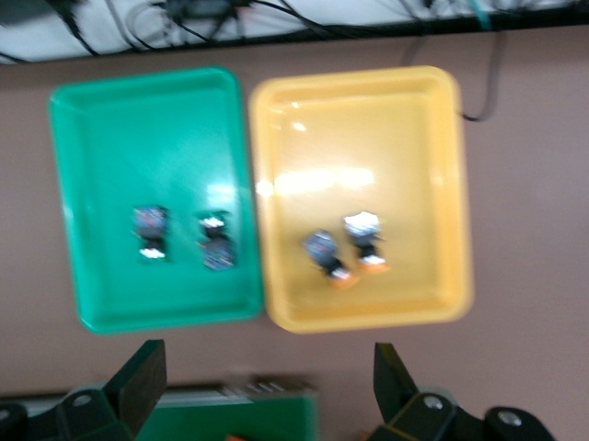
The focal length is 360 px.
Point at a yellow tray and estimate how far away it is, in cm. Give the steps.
Position in the image: (351, 142)
Edges: (351, 73), (372, 326)
Span in pixels = √((372 - 351)² + (326 - 73)²) = 254 px
True span ≈ 33.2 cm
Depth = focal length · true span / span in pixels = 360 · 33.2 / 254 = 47.1 cm
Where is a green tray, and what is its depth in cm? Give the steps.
Position in the image: (150, 140)
Edges: (142, 76), (172, 325)
Span in pixels = √((172 - 142)² + (325 - 76)²) = 251 px
True span ≈ 33.3 cm
Depth = focal length · true span / span in pixels = 360 · 33.3 / 251 = 47.8 cm
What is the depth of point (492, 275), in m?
0.489
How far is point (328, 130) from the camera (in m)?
0.483
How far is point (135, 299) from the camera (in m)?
0.500
